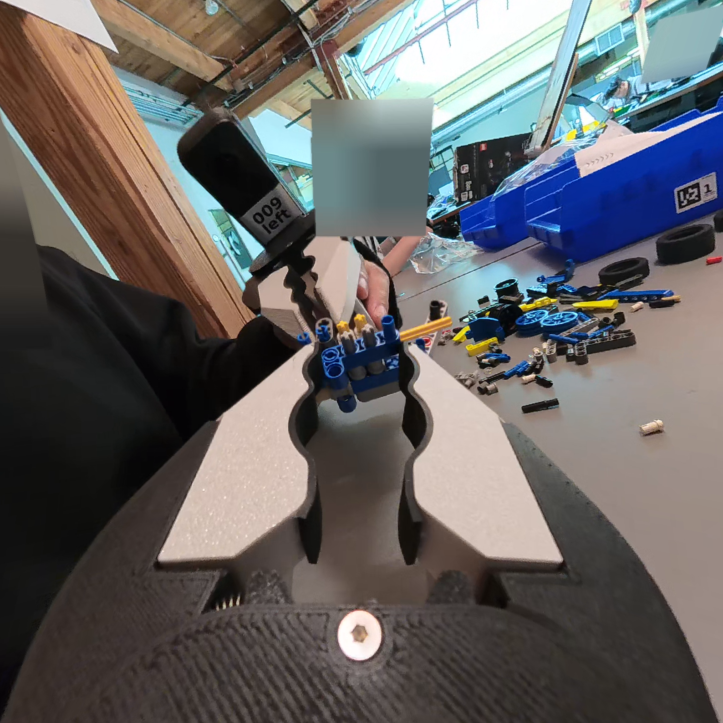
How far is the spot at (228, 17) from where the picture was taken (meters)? Approximately 4.009 meters.
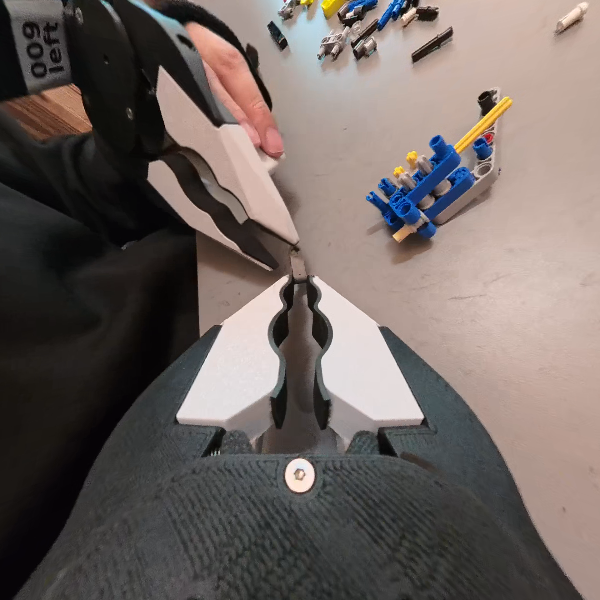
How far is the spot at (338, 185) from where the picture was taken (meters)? Approximately 0.174 meters.
